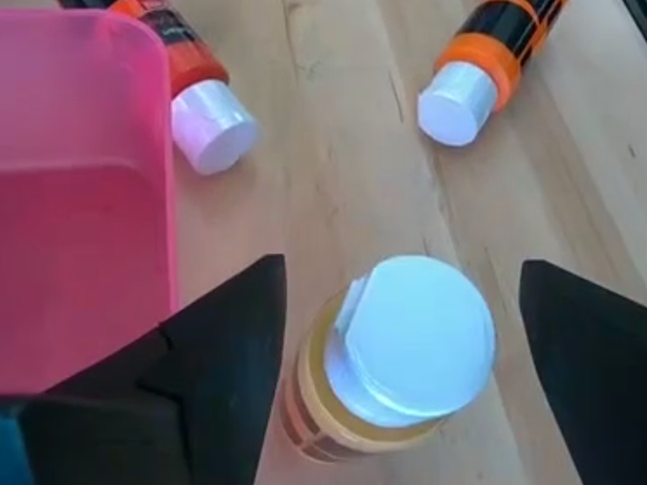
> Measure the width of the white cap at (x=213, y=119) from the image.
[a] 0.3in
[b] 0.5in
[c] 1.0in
c
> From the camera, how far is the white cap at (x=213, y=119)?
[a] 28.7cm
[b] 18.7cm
b
